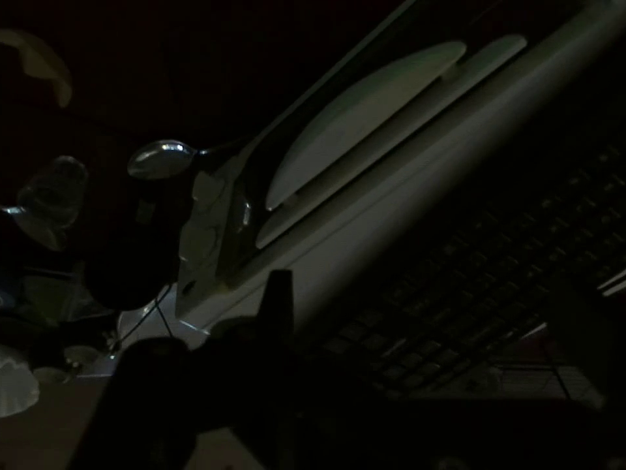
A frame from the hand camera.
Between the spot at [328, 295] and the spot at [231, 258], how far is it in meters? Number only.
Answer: 0.075
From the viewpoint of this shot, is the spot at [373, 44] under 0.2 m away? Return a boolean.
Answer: false
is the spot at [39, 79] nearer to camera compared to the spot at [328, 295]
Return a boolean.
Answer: false
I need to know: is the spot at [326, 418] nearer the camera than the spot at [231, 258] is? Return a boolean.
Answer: true
